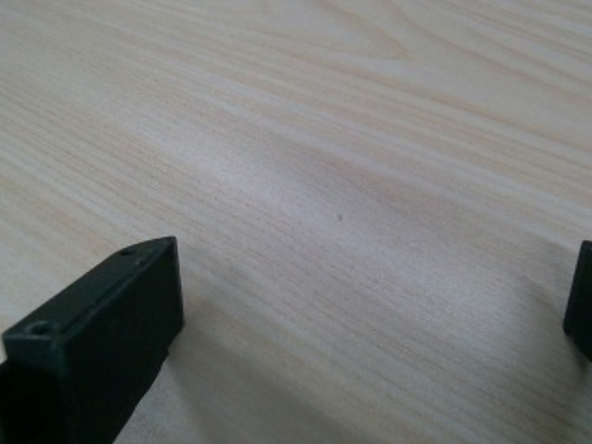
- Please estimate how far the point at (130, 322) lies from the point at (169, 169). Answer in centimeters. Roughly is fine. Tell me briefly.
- Straight line: 6 cm.
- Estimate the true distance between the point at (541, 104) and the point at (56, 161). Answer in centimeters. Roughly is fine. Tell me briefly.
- Around 15 cm.
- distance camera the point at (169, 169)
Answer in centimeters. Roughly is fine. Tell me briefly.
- 12 cm, roughly.
